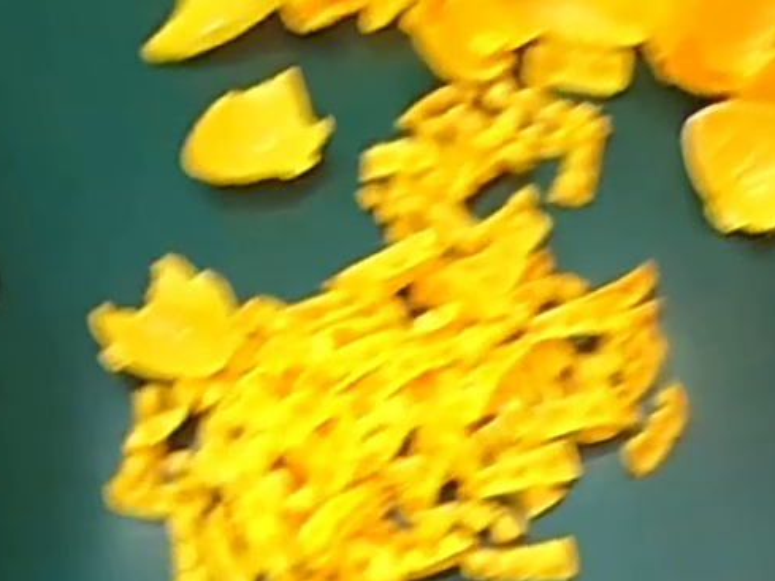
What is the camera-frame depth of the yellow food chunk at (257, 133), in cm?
39.8
